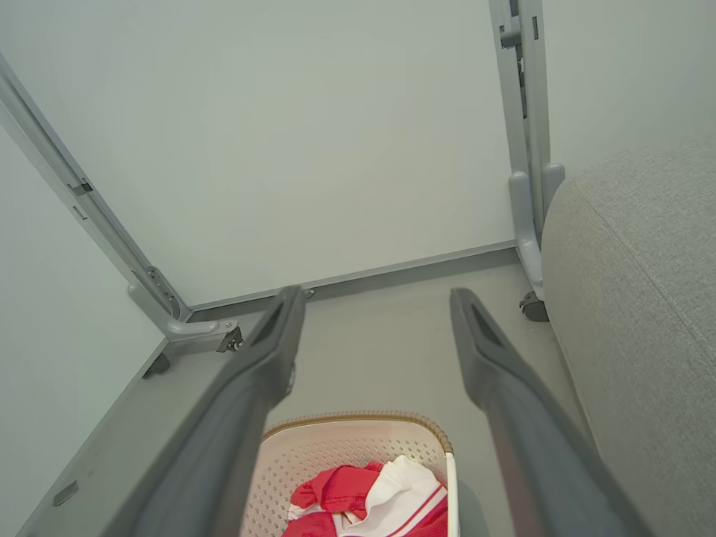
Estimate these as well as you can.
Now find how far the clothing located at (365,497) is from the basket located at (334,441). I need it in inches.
3.3in
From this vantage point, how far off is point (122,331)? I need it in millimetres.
881mm
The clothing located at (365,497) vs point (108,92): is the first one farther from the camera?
no
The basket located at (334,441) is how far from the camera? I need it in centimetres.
53.2cm
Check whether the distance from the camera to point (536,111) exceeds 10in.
yes
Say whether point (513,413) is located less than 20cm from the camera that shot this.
yes
